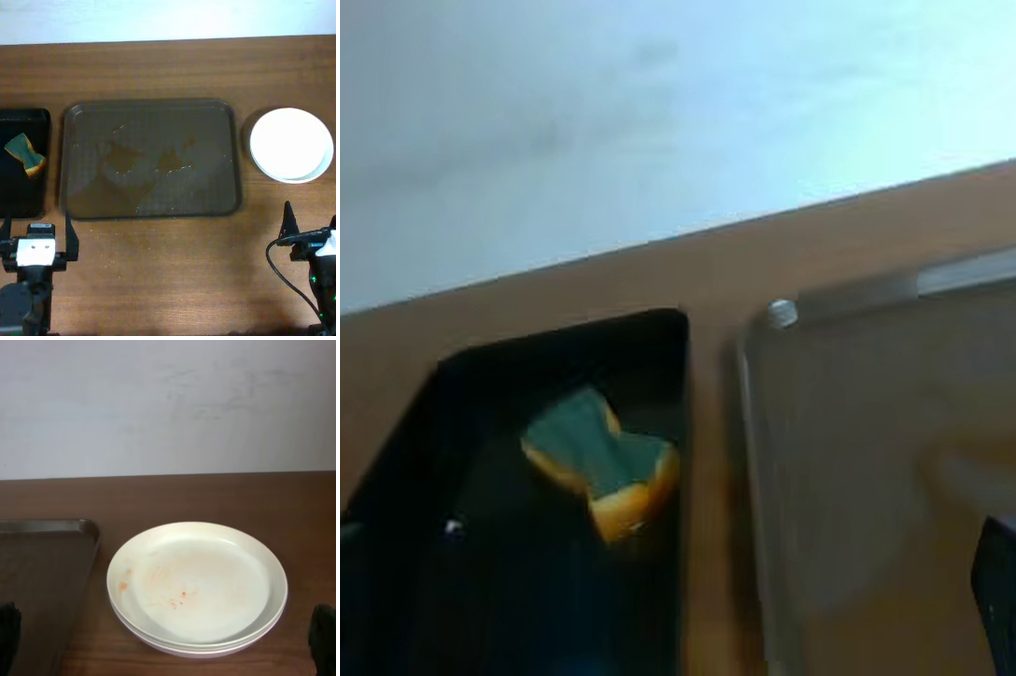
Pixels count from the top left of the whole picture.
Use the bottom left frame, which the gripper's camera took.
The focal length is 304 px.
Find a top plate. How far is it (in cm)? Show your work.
Pixel: (195, 584)
Endpoints: (107, 589), (288, 589)
Apparent size = 288 - 107 = 181 px
Real size ~ 18.2 cm
Depth = focal length * real size / apparent size = 304 * 18.2 / 181 = 30.6 cm
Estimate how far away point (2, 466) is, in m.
0.64
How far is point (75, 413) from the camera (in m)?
0.58
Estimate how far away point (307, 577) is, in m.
0.35
